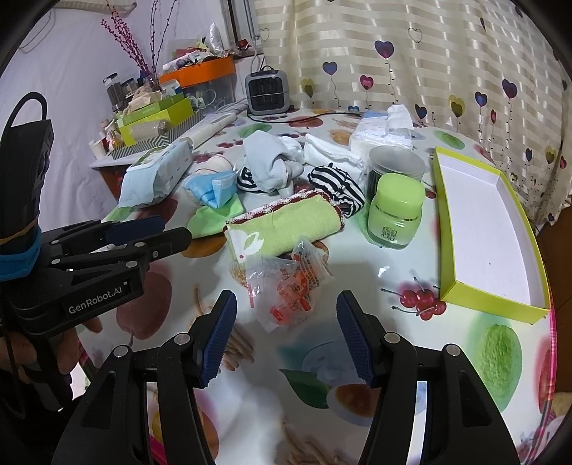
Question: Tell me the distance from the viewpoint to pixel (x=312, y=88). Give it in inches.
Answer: 23.4

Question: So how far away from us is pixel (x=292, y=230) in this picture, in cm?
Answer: 20.6

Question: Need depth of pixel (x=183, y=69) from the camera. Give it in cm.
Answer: 54.7

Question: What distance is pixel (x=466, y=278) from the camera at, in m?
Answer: 0.166

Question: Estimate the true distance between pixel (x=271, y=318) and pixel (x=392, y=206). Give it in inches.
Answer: 5.4

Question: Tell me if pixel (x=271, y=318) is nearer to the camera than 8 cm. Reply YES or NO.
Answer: NO

